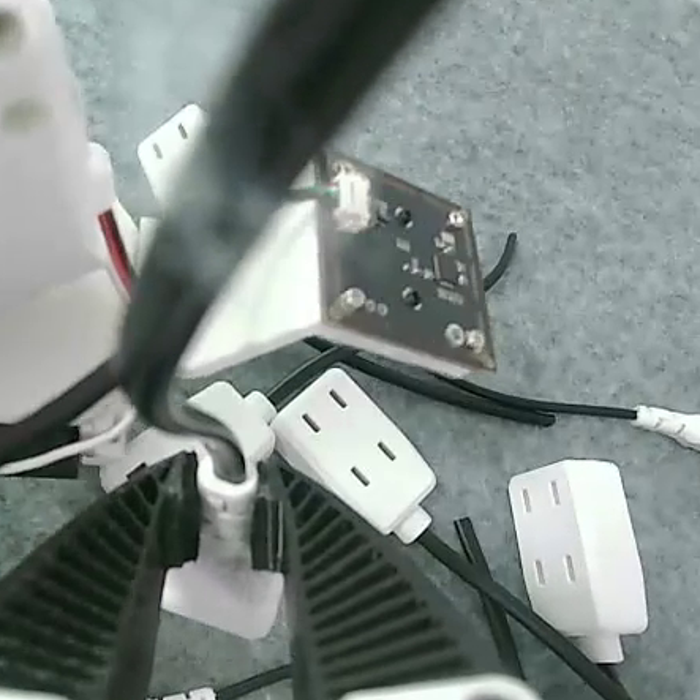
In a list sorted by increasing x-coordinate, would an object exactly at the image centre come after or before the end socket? before
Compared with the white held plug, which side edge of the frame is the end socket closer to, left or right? right
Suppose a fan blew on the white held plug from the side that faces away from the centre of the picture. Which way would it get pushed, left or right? right
